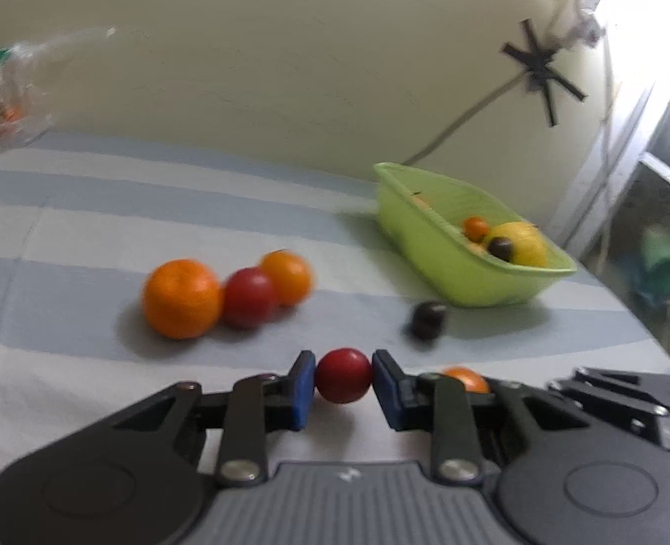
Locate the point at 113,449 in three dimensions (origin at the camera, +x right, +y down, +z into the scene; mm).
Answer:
(-46, 36, 60)

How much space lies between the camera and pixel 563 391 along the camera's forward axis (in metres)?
0.156

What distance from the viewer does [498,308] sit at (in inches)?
11.78

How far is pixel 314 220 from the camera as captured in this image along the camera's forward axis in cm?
31.4

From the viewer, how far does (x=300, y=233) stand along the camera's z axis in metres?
0.287

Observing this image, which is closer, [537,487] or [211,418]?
[537,487]

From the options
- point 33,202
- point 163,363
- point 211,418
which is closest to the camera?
point 211,418

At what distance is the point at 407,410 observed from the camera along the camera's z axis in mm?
100

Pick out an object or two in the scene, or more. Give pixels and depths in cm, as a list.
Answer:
- small red tomato (342, 375): 13.7 cm

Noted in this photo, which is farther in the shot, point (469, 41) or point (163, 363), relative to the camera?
point (469, 41)

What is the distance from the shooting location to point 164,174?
0.972 ft

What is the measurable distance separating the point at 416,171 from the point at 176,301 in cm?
29.1

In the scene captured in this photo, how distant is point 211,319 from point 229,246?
8.7 cm

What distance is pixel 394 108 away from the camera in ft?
1.411

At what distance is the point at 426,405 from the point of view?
0.326 ft

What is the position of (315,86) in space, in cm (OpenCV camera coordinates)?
(-2.4, -21.0, 38.2)

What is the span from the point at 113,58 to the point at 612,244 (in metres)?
0.869

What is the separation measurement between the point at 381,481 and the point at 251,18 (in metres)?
0.400
